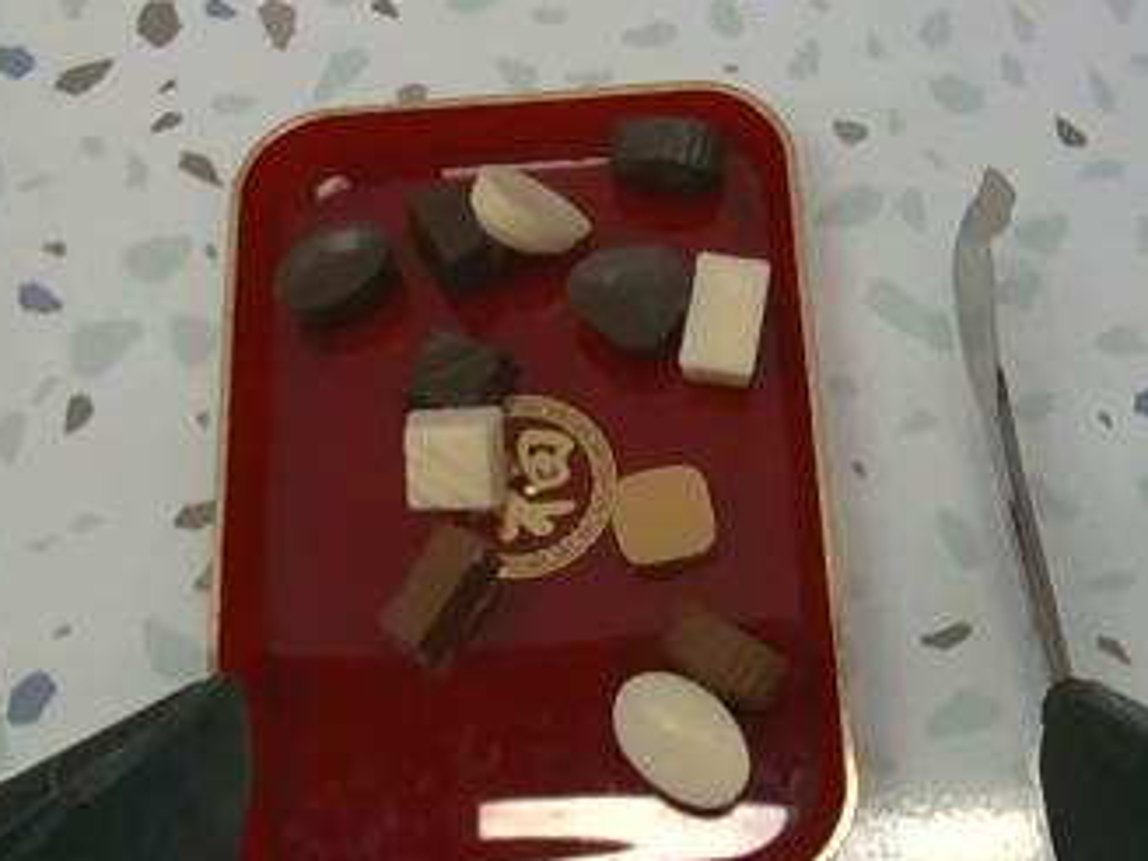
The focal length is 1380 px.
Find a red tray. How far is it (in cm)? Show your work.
Location: (474, 789)
Edge pixels: (223, 526), (824, 484)
Span in the image = √((824 - 223)² + (526 - 484)²) = 602 px
Real span ≈ 16.8 cm
Distance from the camera = focal length · real span / span in the image = 1380 · 16.8 / 602 = 38.5 cm
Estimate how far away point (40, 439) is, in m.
0.409
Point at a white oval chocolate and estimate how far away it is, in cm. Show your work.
Location: (677, 729)
Edge pixels: (625, 683), (739, 797)
Span in the image = √((739 - 625)² + (797 - 683)²) = 161 px
Real span ≈ 4.1 cm
Distance from the camera = focal length · real span / span in the image = 1380 · 4.1 / 161 = 35.1 cm
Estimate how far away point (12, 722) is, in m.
0.383
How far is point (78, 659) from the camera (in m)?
0.387
